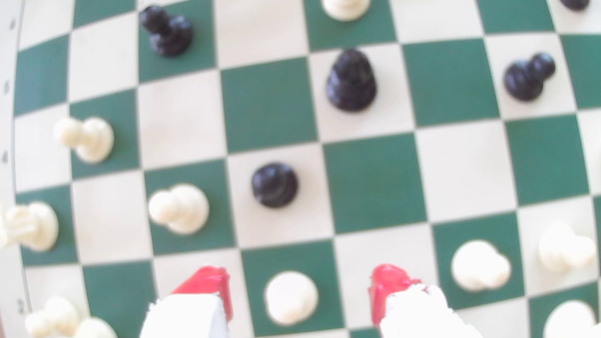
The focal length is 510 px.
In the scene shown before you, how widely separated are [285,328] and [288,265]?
0.026 metres

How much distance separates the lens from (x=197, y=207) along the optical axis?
7.49 inches

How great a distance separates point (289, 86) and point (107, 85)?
82mm

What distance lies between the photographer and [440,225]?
0.191 meters

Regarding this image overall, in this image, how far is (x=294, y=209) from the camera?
0.645ft

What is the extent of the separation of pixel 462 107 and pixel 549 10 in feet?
0.221

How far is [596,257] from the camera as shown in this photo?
0.600 feet

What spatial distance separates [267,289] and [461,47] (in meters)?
0.125

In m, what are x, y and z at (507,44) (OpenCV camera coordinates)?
(0.087, -0.054, 0.196)

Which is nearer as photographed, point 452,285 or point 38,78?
point 452,285

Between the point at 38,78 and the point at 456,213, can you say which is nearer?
the point at 456,213

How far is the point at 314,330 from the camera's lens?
0.191m

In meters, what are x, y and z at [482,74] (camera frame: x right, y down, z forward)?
(0.074, -0.039, 0.196)

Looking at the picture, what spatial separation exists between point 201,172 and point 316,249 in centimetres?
5.5

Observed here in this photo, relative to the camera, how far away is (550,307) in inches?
7.20

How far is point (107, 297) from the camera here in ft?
0.654

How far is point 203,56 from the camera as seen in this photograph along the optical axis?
0.207 meters

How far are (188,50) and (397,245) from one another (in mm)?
118

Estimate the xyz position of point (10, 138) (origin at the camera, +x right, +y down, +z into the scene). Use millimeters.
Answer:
(-145, -16, 212)

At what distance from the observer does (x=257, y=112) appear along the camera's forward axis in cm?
20.2
